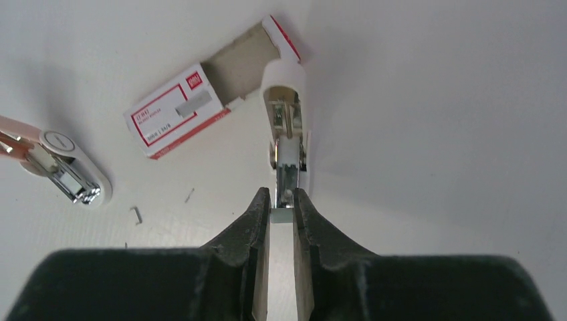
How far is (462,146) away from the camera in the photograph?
7.44 inches

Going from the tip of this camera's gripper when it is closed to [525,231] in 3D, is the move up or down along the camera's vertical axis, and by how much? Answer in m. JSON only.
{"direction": "down", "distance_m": 0.029}

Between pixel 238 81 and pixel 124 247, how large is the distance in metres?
0.158

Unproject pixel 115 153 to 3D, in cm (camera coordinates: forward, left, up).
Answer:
(22.0, 13.2, 0.6)

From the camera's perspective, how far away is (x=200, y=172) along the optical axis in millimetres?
212

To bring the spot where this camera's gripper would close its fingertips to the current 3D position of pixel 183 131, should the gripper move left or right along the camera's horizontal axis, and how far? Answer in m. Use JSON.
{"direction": "left", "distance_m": 0.069}

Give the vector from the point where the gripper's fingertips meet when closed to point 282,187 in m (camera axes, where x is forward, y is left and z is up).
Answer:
(0.032, 0.000, 0.000)

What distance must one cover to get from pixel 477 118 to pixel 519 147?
33mm

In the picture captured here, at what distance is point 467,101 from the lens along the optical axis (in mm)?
187

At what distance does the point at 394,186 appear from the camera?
196mm

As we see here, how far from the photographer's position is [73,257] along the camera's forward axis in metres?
0.034

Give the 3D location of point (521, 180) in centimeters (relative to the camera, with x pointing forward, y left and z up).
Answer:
(18.5, -15.4, -1.3)

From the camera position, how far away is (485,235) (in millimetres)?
190

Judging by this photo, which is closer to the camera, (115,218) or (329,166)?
(329,166)

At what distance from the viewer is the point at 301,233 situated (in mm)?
91

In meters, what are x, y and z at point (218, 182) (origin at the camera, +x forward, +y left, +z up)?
(0.211, 0.049, -0.016)

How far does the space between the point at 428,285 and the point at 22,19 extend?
320 mm

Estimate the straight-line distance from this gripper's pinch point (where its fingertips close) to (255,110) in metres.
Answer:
0.079

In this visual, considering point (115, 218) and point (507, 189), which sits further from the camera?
point (115, 218)

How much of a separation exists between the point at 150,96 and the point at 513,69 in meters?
0.242

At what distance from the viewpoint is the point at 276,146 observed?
182 mm

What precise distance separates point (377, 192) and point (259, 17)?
14.7 cm

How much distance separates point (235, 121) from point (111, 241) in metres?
0.138

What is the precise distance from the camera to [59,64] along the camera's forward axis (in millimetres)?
223

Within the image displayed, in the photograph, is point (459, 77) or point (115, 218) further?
point (115, 218)
